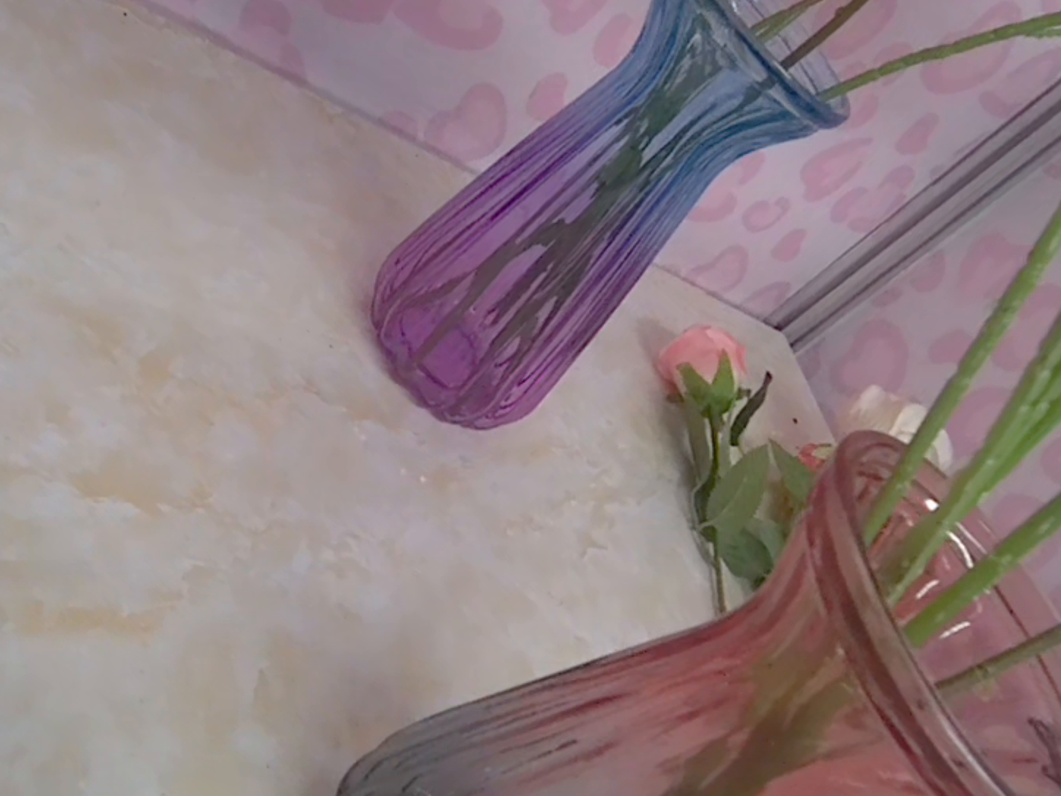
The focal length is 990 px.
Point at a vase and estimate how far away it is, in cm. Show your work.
Position in the image: (494, 295)
Edge pixels: (400, 383), (751, 32)
Span in the image = sqrt((751 - 400)**2 + (383 - 32)**2) = 496 px
True span ~ 21.3 cm
Depth = focal length * true span / span in the image = 990 * 21.3 / 496 = 42.5 cm
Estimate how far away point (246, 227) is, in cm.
49.0
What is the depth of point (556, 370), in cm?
49.4
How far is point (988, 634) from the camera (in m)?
0.247
